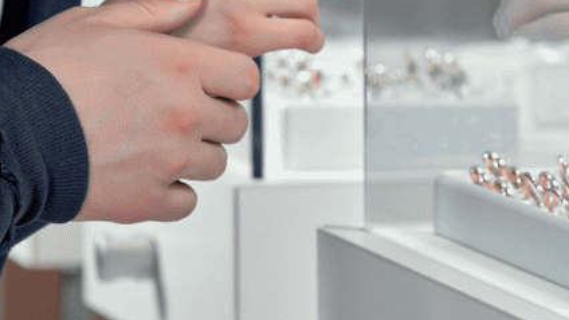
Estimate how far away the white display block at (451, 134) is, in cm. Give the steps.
Edge pixels: (366, 139), (518, 139)
Actual size ≈ 7.9 cm
Size in pixels = 518 − 366 = 152 px
Focal length ≈ 3070 px
Depth = focal length × actual size ÷ size in pixels = 3070 × 7.9 ÷ 152 = 159.6 cm
